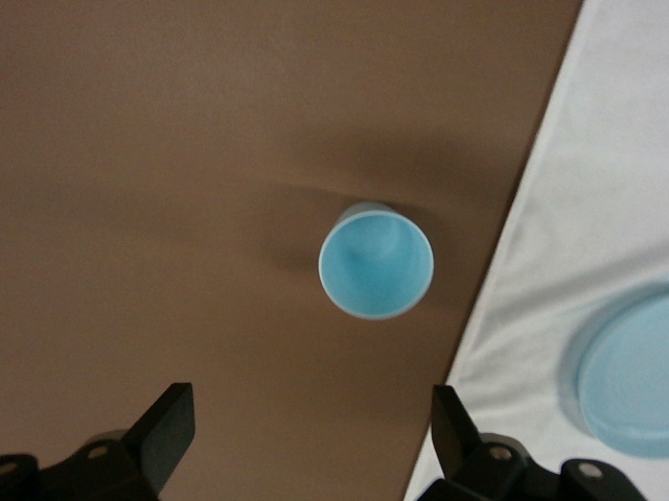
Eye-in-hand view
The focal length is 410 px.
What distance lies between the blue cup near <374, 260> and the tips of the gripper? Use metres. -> Roughly 0.202 metres
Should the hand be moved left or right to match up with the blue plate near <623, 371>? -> Right
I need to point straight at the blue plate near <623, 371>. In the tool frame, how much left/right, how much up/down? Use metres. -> Right by 0.286 metres and down by 0.069 metres
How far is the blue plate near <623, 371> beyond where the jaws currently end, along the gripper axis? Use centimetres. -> Roughly 21.9 centimetres
